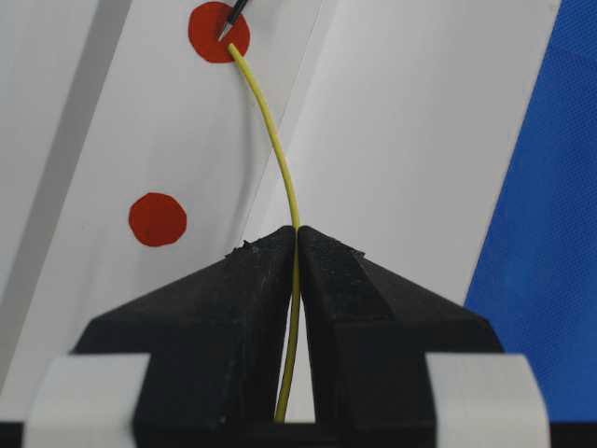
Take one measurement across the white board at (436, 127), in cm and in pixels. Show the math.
Actual size ≈ 7.7 cm
Opposite edges: (311, 87), (510, 152)
Size in the image = sqrt((510 - 311)^2 + (152 - 87)^2) = 209 px
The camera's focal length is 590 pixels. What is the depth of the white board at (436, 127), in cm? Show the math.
Depth = focal length * actual size / size in the image = 590 * 7.7 / 209 = 21.7 cm
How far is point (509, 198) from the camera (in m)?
0.224
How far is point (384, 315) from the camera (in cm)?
8.3
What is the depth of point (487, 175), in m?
0.215
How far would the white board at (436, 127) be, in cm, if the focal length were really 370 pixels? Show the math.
Depth = focal length * actual size / size in the image = 370 * 7.7 / 209 = 13.6 cm
